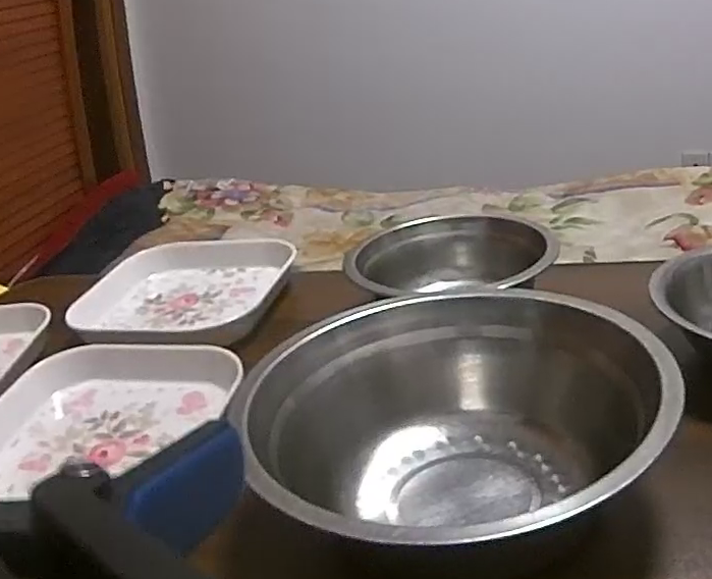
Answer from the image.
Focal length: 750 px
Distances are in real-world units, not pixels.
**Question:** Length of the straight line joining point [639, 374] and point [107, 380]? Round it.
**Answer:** Roughly 31 centimetres in a straight line.

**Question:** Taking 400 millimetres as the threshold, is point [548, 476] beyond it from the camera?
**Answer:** no

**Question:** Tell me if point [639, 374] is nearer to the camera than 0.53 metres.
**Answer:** yes

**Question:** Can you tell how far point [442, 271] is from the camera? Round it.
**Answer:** About 50 centimetres.

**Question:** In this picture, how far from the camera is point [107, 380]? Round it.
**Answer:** 44 centimetres from the camera.

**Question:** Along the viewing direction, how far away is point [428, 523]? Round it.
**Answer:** It's roughly 29 centimetres from the lens.

